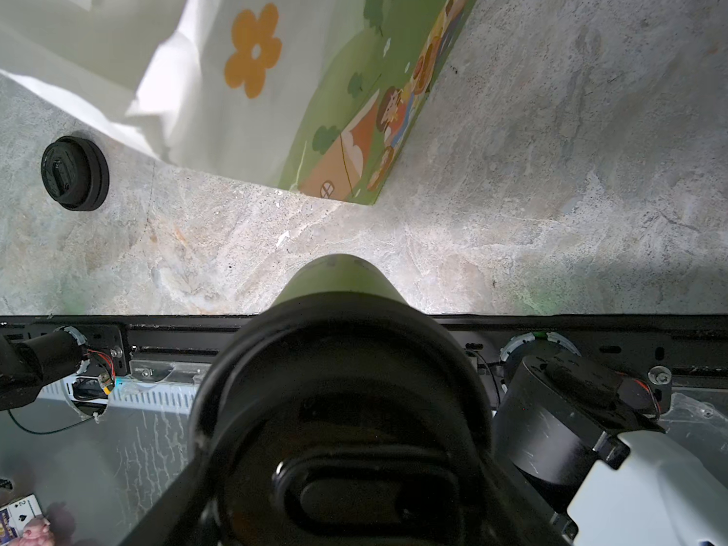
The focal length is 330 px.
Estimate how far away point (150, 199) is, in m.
0.422
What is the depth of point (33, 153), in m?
0.471
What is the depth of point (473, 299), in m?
0.323
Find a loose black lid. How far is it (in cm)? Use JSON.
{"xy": [74, 174], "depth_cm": 41.2}
